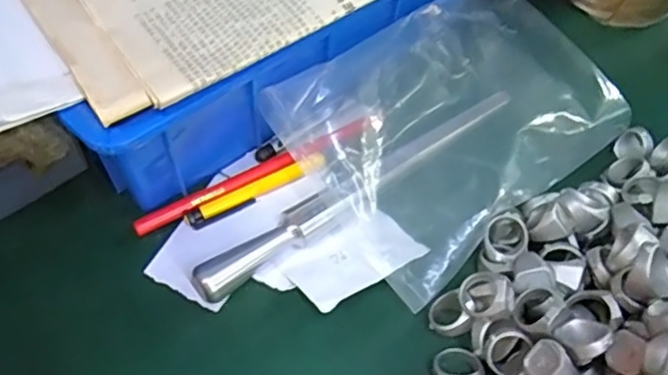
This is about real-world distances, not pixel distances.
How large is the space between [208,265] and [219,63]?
0.341 feet

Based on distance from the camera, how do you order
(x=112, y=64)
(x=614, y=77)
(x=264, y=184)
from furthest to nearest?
(x=614, y=77)
(x=264, y=184)
(x=112, y=64)

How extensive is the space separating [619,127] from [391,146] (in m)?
0.144

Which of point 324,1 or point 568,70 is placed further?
point 568,70

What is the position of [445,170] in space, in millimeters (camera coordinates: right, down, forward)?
(67, -10, 363)

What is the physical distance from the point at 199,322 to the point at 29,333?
0.091 m

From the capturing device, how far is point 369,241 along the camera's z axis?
0.335 metres

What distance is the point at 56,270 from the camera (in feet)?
1.099

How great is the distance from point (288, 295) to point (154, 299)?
7.3 cm

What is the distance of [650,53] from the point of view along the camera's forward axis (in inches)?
17.63

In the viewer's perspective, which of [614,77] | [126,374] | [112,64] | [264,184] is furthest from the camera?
[614,77]

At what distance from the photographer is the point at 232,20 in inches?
11.68

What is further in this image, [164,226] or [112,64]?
[164,226]

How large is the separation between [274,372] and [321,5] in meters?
0.186

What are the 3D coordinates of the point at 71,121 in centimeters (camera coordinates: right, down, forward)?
(-12.3, -3.1, 28.4)

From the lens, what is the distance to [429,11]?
378 millimetres

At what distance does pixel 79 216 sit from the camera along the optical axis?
1.145 feet

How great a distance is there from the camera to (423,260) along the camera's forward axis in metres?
0.325

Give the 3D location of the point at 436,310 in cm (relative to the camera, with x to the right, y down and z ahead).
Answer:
(5.5, 6.6, 32.5)

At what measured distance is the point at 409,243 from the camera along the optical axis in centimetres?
33.3

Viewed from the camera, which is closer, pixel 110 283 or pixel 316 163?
pixel 110 283

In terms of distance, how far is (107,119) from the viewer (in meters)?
0.270
